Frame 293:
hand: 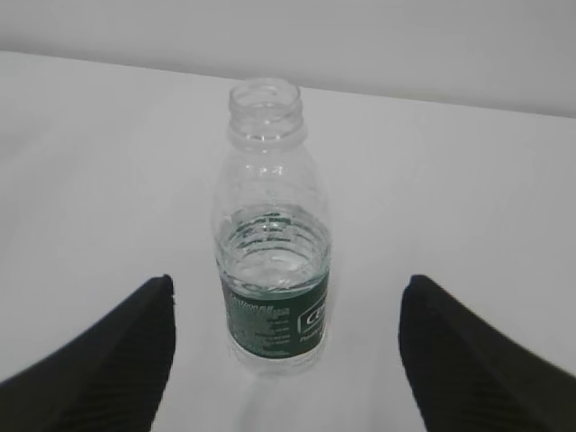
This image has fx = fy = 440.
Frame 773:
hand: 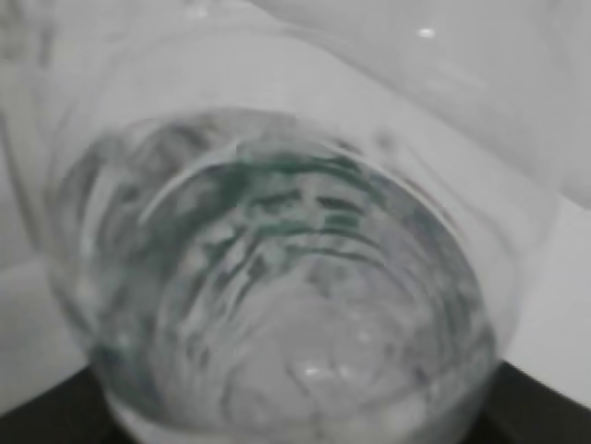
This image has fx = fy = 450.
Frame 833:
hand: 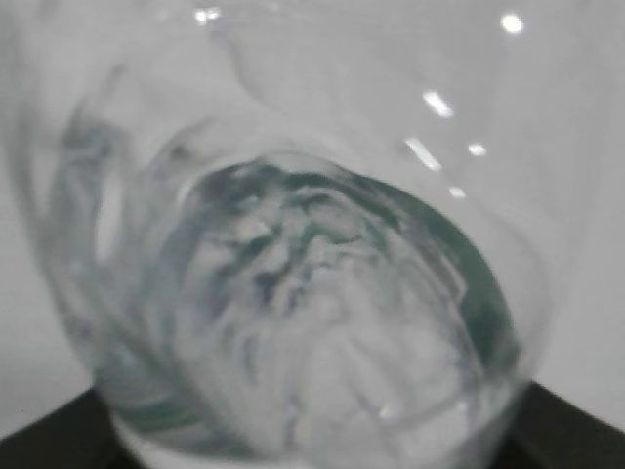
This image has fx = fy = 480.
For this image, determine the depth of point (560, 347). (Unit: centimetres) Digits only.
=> 32.7
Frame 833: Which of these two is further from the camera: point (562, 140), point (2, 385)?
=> point (562, 140)
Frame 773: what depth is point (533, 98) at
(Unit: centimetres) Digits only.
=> 39.7
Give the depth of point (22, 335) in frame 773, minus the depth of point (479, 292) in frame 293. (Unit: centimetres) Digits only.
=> -13.1
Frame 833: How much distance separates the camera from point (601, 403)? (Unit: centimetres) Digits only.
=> 31.6
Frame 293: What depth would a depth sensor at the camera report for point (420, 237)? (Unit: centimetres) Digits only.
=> 35.0
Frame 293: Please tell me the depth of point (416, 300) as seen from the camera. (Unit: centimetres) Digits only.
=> 10.6
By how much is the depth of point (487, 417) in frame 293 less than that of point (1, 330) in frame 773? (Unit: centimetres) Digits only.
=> 10.3
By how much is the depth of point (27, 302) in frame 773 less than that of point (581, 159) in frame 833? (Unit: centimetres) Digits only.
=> 15.4
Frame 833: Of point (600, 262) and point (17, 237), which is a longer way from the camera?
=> point (600, 262)
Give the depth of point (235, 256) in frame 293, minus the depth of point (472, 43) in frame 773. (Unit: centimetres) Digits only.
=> -21.0
